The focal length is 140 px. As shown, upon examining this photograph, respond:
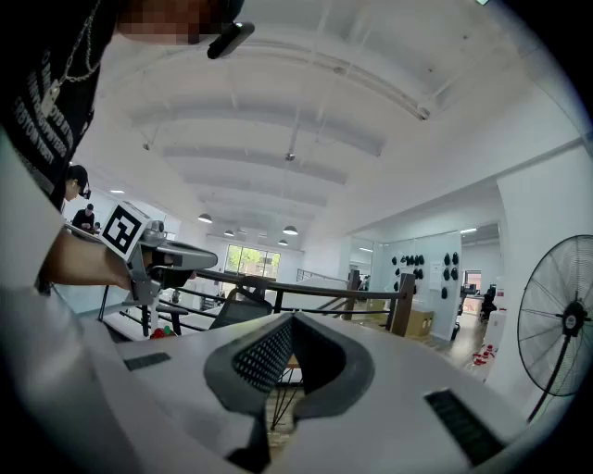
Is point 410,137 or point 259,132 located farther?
point 259,132

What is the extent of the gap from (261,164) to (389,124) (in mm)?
2953

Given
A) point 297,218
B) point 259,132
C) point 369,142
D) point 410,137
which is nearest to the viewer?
point 410,137

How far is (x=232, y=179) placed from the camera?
4.18 metres

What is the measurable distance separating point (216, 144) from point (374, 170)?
377.7 cm

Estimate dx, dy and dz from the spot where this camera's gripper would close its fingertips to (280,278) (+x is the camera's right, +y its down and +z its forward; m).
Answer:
(-0.709, 1.527, 5.786)

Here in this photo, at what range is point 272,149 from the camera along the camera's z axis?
296.2cm

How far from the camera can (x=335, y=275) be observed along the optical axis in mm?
3995

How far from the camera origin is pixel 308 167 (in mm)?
3414

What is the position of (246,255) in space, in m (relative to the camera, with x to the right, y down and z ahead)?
(-2.160, 0.585, 5.842)

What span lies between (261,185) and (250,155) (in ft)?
4.02

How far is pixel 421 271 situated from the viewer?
9.166ft

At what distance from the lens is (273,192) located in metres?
4.53

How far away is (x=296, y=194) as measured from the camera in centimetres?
469.2

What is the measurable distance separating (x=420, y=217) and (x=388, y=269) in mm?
1835

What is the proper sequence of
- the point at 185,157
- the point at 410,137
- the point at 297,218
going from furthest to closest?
the point at 297,218
the point at 185,157
the point at 410,137

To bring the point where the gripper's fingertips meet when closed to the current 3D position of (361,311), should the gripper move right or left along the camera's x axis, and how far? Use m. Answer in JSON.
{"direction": "right", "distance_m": 0.710}

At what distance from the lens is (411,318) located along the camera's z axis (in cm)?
251.8

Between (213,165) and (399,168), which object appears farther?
(213,165)

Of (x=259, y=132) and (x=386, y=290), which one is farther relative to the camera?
(x=386, y=290)

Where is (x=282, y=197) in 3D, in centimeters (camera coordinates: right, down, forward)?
(-49.6, -147.3, 455.2)

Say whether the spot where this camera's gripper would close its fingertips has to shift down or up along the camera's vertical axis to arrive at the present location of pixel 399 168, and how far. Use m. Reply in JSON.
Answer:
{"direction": "up", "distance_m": 1.233}

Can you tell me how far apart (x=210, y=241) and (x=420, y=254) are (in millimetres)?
7660

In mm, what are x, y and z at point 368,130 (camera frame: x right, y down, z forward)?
(1281, -1990, 1969)

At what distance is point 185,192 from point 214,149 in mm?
2597

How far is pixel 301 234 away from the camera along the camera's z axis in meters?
6.36

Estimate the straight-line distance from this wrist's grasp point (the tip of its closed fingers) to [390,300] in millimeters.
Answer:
1903
